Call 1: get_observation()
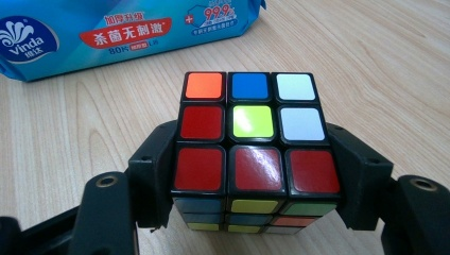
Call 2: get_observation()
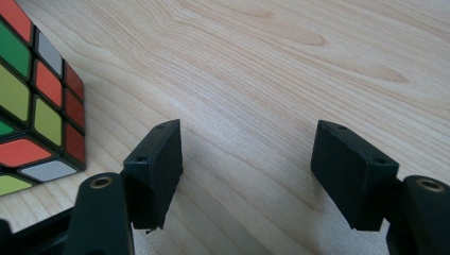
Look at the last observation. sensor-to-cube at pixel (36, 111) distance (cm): 7.9
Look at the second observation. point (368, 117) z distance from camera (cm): 11.9
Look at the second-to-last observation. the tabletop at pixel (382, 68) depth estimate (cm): 18.4
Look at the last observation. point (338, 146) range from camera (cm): 7.3
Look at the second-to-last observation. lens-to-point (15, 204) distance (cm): 12.3
